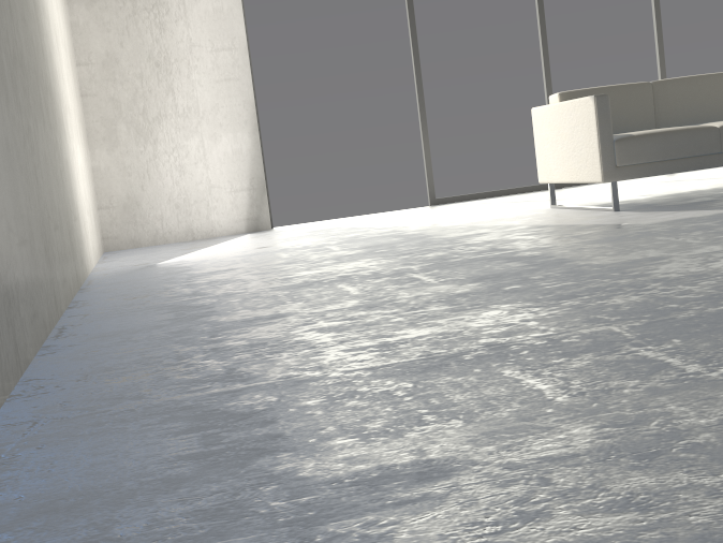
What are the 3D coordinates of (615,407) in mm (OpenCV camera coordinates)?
(386, 207, 1474)

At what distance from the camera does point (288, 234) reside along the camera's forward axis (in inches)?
242

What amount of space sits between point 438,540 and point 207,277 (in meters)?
3.15

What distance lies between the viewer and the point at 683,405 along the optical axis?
4.74ft

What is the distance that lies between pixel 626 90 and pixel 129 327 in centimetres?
358

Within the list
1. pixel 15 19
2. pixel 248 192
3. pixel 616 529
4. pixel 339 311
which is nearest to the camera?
pixel 616 529

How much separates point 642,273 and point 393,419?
4.73 feet

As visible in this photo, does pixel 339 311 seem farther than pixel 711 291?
Yes

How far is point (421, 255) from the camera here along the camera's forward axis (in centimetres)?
391

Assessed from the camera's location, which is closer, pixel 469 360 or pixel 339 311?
pixel 469 360

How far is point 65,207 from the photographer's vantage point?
4152mm

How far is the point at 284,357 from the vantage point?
2150 mm

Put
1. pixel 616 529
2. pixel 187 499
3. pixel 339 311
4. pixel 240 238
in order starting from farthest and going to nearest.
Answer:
1. pixel 240 238
2. pixel 339 311
3. pixel 187 499
4. pixel 616 529

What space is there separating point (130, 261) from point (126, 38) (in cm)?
187

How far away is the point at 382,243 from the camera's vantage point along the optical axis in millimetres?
4704

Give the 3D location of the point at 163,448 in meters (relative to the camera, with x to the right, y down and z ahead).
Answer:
(-0.32, 0.29, 1.53)

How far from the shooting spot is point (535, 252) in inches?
140

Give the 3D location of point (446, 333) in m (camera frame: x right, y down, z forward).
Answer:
(0.20, 0.14, 2.21)

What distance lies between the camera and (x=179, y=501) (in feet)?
4.16

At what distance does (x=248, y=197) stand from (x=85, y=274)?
88.2 inches

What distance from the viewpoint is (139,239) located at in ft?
21.8

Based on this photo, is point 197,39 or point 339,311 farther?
point 197,39

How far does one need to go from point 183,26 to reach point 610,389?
5.61 m
